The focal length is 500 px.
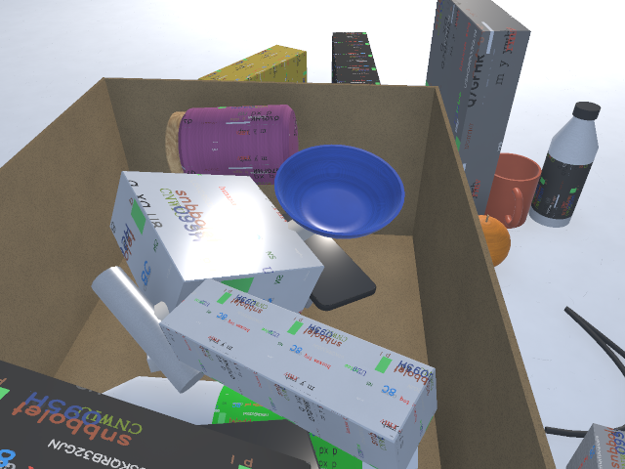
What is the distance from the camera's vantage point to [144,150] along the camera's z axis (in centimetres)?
65.3

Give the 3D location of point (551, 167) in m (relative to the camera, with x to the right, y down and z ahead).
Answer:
(0.328, -0.092, 0.681)

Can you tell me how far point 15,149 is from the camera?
0.916 metres

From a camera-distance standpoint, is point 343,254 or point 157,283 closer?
point 157,283

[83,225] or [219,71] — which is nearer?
[83,225]

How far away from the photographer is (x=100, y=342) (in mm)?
555

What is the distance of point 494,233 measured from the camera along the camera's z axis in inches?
24.10

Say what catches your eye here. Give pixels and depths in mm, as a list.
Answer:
- box (307, 372): 288 mm
- bottle (566, 168): 665 mm
- mug (513, 190): 676 mm
- bowl (339, 191): 526 mm

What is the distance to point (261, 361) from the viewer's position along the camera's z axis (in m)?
0.300

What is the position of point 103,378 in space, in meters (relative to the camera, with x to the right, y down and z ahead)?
(-0.218, 0.150, 0.517)

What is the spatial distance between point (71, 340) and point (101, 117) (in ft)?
0.854

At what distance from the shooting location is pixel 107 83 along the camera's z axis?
0.600 meters

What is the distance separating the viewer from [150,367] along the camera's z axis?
1.697 ft

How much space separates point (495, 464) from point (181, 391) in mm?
219

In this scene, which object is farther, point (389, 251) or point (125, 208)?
point (389, 251)

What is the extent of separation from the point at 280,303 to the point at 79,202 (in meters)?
0.269

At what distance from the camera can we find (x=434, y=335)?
1.652 ft

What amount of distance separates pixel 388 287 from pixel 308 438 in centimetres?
29.5
